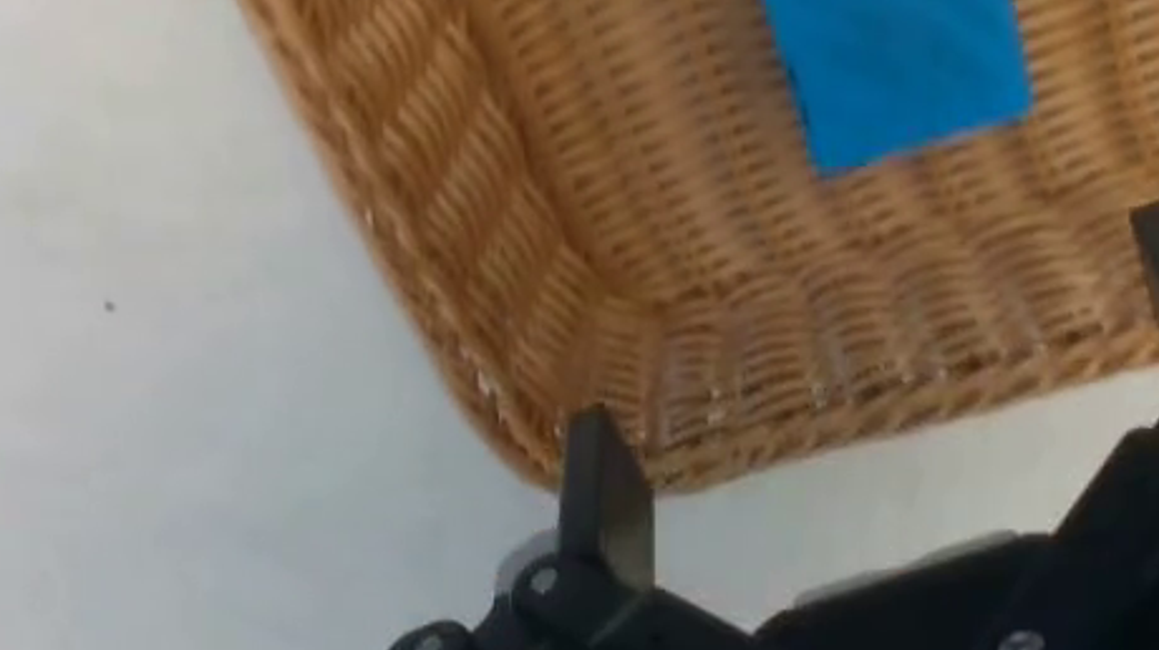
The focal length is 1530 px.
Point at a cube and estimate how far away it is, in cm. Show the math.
Pixel: (893, 34)
Opposite edges: (777, 54), (1011, 5)
Apparent size = sqrt((1011 - 777)^2 + (54 - 5)^2) = 239 px
Actual size ≈ 4.8 cm
Depth = focal length * actual size / apparent size = 1530 * 4.8 / 239 = 30.7 cm
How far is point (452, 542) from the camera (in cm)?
51.1
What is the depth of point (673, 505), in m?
0.49
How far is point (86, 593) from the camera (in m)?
0.54
